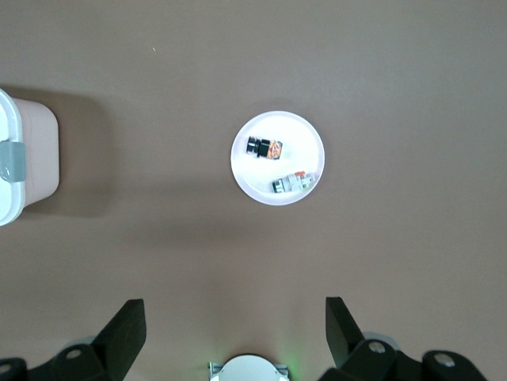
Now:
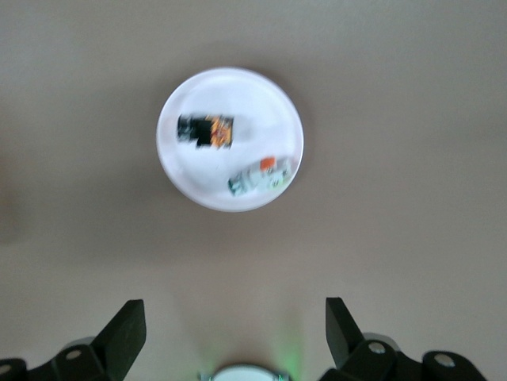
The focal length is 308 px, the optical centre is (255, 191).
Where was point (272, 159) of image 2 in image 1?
[302, 172]
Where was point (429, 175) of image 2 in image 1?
[403, 196]
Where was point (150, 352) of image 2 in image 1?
[174, 334]
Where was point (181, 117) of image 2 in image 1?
[250, 137]
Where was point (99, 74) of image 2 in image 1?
[203, 105]
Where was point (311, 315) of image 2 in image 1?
[315, 306]
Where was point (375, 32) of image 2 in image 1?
[371, 104]
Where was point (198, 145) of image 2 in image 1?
[258, 156]
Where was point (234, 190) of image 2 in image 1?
[276, 189]
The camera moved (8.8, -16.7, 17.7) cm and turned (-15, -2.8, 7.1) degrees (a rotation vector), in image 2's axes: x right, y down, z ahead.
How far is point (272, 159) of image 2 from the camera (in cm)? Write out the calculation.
Same point in image 1: (302, 172)
Lens distortion: small
With the camera's turn undone = (302, 172) rotated by (15, 2.8, -7.1) degrees = (313, 80)
Disparity in y = 80 - 159 = -79 px
Pixels from centre = 80 - 191 = -111 px
Depth = (focal length × move down - pixels from centre × move ahead) / disparity = (308 × (-16.7) - (-111) × 17.7) / (-79) = (-5143.6 - (-1964.7)) / (-79) = -3178.9 / (-79) = 40.2 cm
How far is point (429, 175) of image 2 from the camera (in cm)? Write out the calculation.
Same point in image 1: (403, 196)
Lens distortion: small
With the camera's turn undone = (403, 196) rotated by (15, 2.8, -7.1) degrees = (423, 92)
Disparity in y = 92 - 175 = -83 px
Pixels from centre = 92 - 191 = -99 px
Depth = (focal length × move down - pixels from centre × move ahead) / disparity = (308 × (-16.7) - (-99) × 17.7) / (-83) = (-5143.6 - (-1752.3)) / (-83) = -3391.3 / (-83) = 40.9 cm
